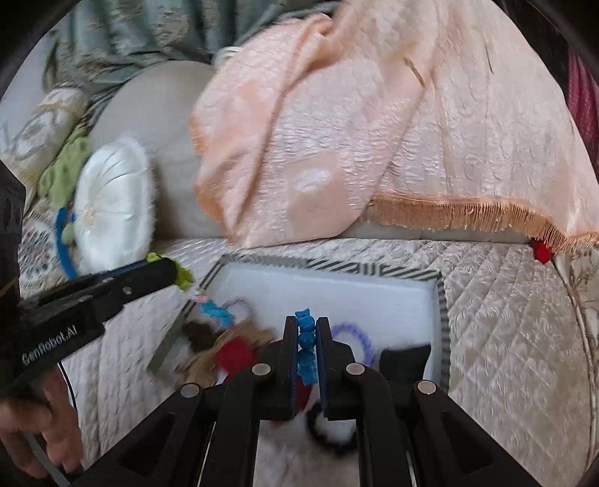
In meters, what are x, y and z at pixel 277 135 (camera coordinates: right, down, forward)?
(-0.039, -0.212, 0.331)

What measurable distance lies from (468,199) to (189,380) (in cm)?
44.0

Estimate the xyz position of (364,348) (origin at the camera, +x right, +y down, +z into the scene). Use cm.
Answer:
(7.0, 9.3, 23.9)

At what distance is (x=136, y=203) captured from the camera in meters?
0.394

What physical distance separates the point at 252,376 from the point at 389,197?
0.314 meters

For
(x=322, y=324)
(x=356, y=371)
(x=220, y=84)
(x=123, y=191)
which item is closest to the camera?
(x=356, y=371)

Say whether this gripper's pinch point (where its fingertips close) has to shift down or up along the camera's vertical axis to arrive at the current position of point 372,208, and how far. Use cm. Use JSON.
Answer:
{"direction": "up", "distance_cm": 12.4}

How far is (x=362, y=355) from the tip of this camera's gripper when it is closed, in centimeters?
13.9

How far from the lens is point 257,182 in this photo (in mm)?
375

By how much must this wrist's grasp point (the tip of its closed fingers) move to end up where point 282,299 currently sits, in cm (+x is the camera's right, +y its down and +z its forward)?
(-2.9, 1.0, 19.0)

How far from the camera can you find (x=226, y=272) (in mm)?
376

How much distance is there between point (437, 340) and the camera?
0.703 ft

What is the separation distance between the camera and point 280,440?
181mm

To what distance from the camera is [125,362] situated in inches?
11.00

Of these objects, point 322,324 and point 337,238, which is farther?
point 337,238

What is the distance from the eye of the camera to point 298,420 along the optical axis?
19.4cm

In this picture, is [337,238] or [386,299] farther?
[337,238]

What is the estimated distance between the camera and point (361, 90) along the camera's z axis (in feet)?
0.863

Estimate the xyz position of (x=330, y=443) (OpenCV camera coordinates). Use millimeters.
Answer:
(27, 169, 170)

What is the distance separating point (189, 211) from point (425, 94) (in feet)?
1.773

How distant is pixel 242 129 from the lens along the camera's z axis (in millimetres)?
320

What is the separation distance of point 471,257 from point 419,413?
1.153 feet

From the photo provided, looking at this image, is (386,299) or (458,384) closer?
(458,384)

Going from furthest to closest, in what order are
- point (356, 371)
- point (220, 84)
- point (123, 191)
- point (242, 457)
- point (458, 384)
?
point (123, 191) > point (220, 84) > point (458, 384) > point (356, 371) > point (242, 457)

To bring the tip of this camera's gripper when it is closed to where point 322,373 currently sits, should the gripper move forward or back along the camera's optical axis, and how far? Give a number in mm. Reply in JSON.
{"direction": "back", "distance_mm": 47}

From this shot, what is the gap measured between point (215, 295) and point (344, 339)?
0.214 m

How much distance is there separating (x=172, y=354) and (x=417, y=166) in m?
0.430
